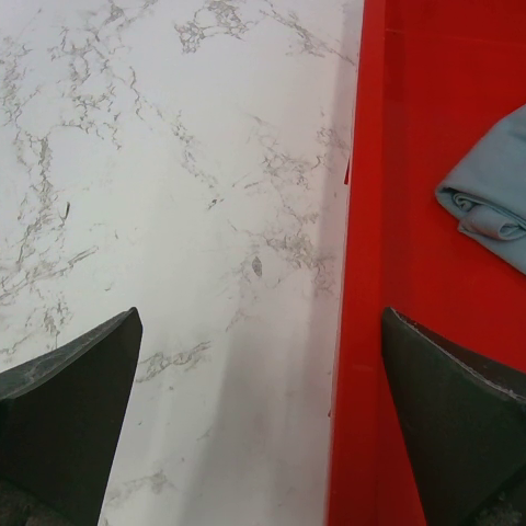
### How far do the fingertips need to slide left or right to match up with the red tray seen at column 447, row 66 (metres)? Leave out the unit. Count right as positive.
0.157

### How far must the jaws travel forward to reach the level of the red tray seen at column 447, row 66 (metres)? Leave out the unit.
0.274

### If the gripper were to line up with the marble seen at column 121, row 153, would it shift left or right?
left

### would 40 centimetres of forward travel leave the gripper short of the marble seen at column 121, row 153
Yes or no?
No

